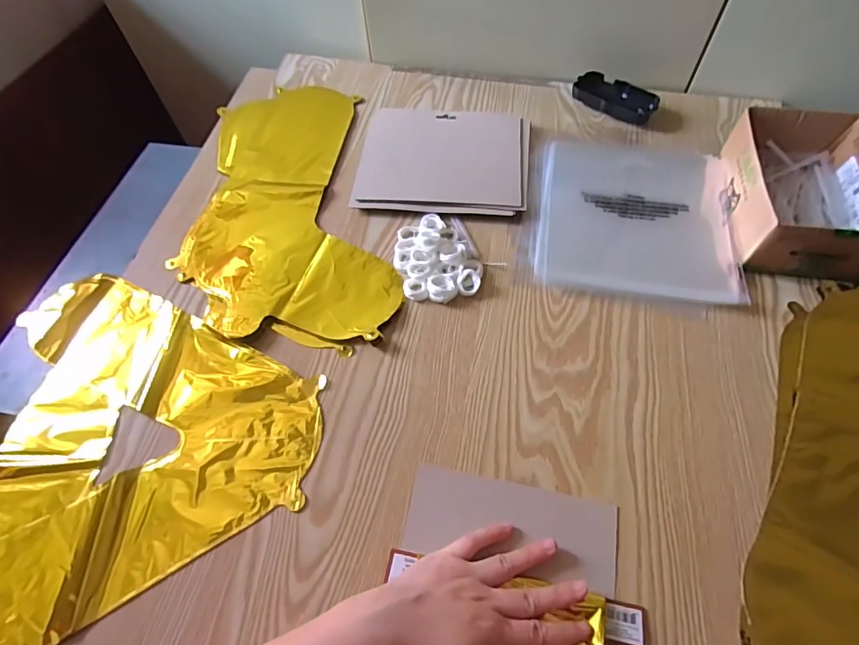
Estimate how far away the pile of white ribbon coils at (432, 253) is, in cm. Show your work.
Endpoints: (392, 264), (482, 264)
True size ≈ 9.6 cm
Apparent size = 482 − 392 = 90 px
Focal length ≈ 470 px
Depth = focal length × true size ÷ apparent size = 470 × 9.6 ÷ 90 = 50.1 cm
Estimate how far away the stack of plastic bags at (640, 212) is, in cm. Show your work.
Endpoints: (532, 262), (740, 264)
True size ≈ 23.6 cm
Apparent size = √((740 − 532)² + (264 − 262)²) = 208 px
Depth = focal length × true size ÷ apparent size = 470 × 23.6 ÷ 208 = 53.3 cm
